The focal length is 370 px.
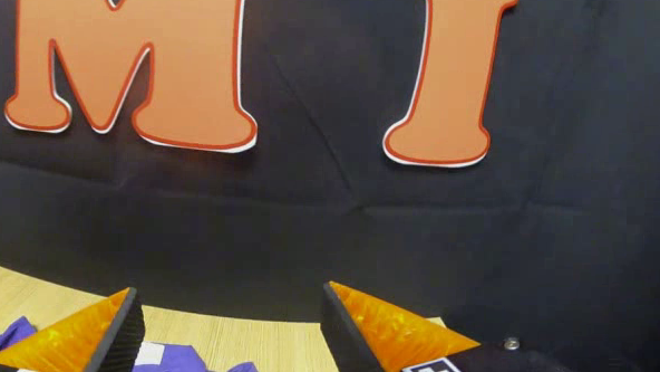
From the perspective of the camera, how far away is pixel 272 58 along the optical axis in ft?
1.163

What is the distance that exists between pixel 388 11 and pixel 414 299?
1.635 feet

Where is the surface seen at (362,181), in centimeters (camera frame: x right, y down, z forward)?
(4.2, -0.6, 44.8)

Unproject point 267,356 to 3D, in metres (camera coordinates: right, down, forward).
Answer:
(-0.078, 0.312, 0.512)

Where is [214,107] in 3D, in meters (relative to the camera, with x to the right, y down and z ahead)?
(-0.124, -0.097, 0.368)

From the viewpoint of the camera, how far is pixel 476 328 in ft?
2.149

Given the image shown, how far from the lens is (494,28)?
1.228 ft

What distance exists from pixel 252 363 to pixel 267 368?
0.036m

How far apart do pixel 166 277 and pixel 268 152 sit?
292 millimetres

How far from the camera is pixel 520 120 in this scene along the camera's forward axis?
17.38 inches

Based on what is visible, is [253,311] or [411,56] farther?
[253,311]

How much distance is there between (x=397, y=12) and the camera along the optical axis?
13.80 inches

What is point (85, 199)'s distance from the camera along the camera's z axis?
1.348ft

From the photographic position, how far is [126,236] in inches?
17.79

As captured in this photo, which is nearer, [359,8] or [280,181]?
[359,8]

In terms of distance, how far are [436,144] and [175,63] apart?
328mm

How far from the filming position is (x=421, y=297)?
1.930ft

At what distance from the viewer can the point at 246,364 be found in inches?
17.58

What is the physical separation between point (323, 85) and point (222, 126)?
0.125 meters

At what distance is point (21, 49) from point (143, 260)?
391mm

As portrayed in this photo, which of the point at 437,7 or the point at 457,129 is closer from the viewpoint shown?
the point at 437,7
